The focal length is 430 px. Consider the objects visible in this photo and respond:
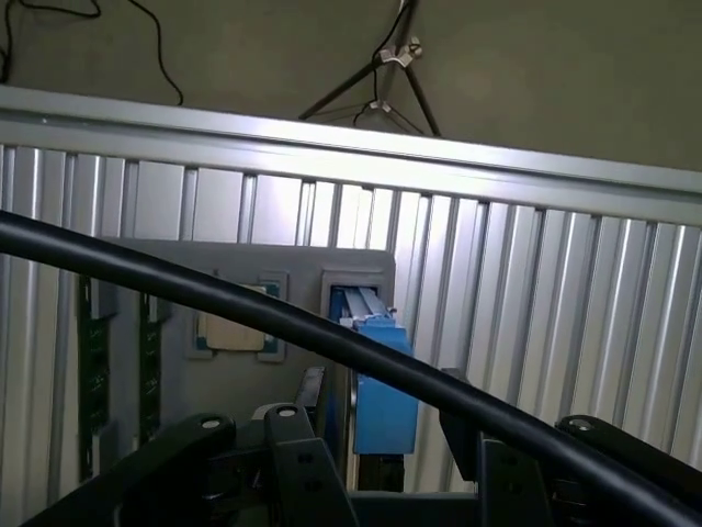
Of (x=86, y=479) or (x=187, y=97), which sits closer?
(x=86, y=479)

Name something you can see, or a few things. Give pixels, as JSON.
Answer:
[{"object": "cable", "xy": [219, 302]}]

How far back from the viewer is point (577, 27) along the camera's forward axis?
1182 millimetres

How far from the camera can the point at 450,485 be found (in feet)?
1.022

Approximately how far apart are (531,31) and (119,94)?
111.2 cm

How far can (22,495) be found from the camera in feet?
0.988

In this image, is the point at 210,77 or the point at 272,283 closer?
the point at 272,283

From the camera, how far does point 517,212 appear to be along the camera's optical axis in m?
0.298

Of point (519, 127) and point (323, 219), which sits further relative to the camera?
point (519, 127)

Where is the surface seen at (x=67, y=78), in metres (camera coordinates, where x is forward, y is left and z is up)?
(1.079, 0.717, 0.480)

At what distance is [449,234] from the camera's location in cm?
29.7

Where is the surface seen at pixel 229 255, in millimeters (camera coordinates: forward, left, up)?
(284, 79, 8)

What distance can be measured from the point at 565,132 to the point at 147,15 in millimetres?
1147

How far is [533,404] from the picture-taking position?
0.307 meters

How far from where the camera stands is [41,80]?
107.7 centimetres

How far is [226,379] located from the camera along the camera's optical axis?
29.2cm

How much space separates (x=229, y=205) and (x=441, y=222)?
14.4cm

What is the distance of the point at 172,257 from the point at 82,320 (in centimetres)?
6.4
